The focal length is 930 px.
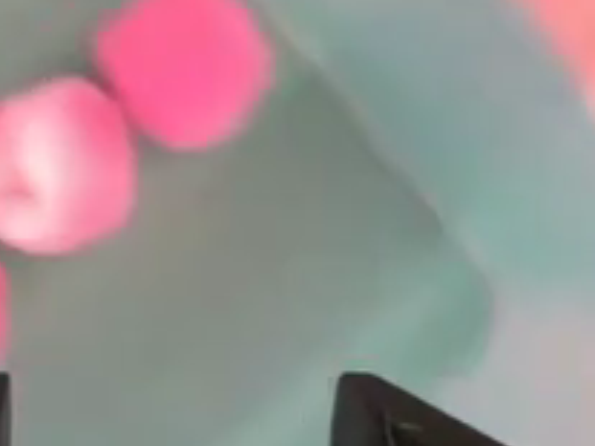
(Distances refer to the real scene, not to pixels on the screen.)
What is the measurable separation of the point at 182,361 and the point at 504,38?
9.8 cm

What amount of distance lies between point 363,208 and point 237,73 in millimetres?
50

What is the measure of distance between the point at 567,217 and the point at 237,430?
0.286ft

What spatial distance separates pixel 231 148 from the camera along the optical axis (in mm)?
198

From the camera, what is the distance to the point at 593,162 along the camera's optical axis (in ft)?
0.739

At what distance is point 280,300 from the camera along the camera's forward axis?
0.204m

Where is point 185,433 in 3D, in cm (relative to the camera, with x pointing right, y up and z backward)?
(-2.5, -4.6, -20.0)

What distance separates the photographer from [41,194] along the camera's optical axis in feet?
0.526

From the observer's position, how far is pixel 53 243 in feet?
0.545

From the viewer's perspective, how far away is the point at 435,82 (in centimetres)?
21.1

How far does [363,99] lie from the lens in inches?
8.07

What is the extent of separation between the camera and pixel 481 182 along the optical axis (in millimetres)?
217

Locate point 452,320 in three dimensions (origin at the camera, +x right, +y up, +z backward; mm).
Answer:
(32, -22, -217)

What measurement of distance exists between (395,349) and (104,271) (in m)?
0.067

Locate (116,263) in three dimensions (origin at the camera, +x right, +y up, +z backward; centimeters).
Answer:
(-3.8, -0.8, -19.2)

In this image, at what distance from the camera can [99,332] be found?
192mm

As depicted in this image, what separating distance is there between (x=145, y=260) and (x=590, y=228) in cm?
10.1
